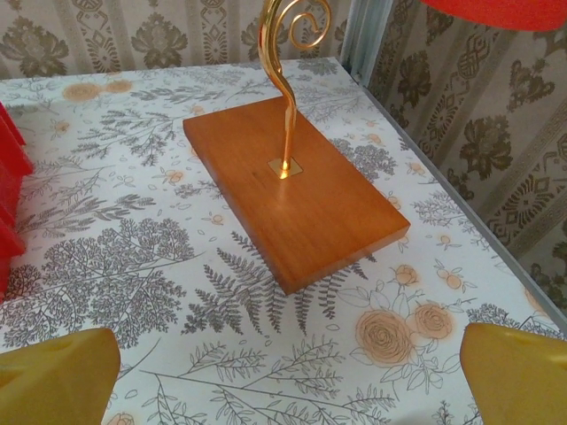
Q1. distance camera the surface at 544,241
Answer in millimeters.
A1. Close to 319 millimeters.

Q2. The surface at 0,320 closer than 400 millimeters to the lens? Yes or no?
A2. Yes.

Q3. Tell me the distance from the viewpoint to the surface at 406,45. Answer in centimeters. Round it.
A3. I'd estimate 45 centimeters.

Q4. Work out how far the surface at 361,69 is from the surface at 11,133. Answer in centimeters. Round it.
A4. Around 45 centimeters, point to point.

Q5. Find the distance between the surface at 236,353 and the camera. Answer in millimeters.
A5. Roughly 225 millimeters.

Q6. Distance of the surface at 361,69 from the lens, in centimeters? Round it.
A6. 53 centimeters, roughly.

